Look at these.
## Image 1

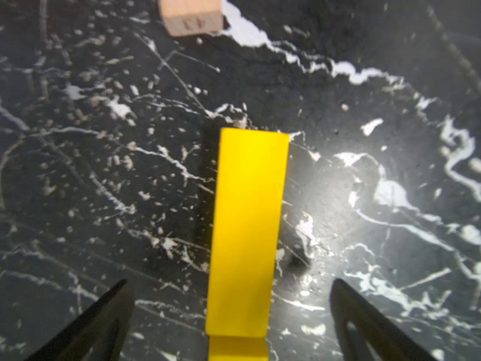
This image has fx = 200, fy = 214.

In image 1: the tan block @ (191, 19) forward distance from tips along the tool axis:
40 mm
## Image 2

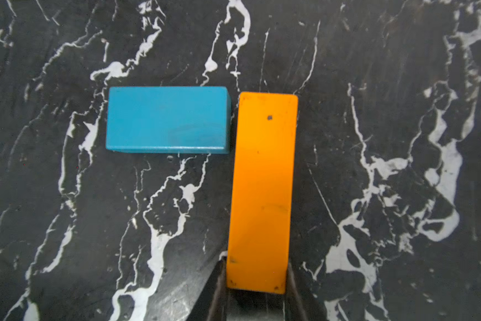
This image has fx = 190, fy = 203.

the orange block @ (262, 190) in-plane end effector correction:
1 mm right, 42 mm up
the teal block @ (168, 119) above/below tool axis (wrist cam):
65 mm up
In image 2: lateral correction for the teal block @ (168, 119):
Left
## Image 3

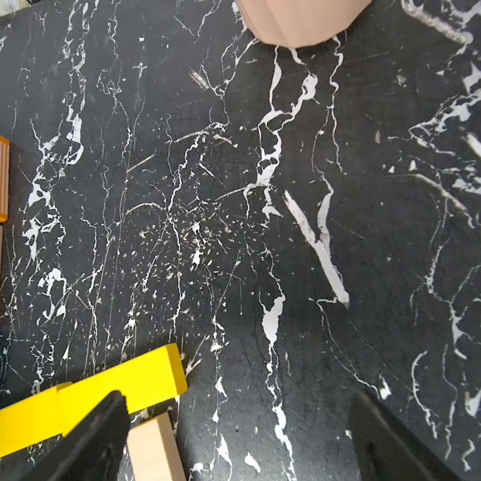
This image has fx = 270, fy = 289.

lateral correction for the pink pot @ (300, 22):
40 mm right
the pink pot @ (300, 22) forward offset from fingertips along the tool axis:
172 mm
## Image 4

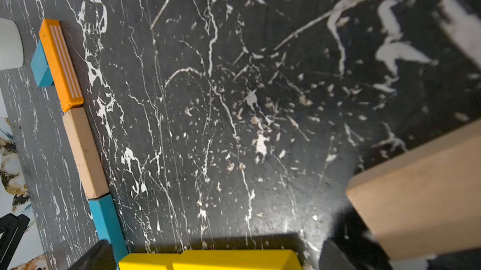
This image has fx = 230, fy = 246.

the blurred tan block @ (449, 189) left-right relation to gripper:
Right
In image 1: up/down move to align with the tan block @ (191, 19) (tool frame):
104 mm up
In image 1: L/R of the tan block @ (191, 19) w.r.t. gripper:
Left
